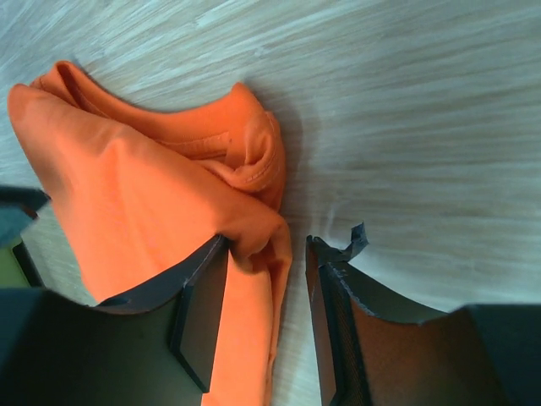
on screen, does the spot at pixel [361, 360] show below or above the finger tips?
below

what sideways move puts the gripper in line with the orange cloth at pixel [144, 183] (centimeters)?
6.7cm left

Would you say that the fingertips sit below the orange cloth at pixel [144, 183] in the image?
yes

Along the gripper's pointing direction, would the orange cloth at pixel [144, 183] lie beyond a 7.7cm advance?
no

